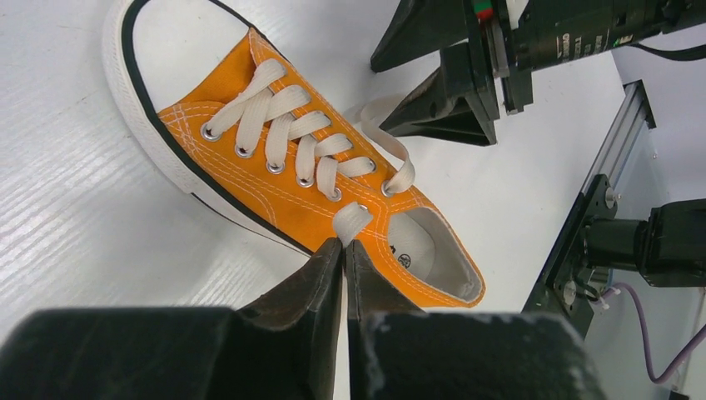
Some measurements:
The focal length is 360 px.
> How far back from the lens is the sneaker at (283, 204)? Roughly is fine.
7 in
> How far away does point (17, 310) sit from the point where this was shot? Roughly is fine.
6 in
> How far away does point (295, 224) sit from the point where this was shot? Roughly is fine.
7 in
> Does point (287, 322) appear deeper in the image than point (22, 112)? Yes or no?
no
> From the camera's point of view, which is nearer: point (101, 341) or point (206, 114)?
point (101, 341)
> What's the z-distance of point (668, 149) from the camera? Roughly is fine.
24 in
> If I drew a straight line from point (668, 149) to the sneaker at (283, 204), how long would it be? Roughly is fine.
28 in
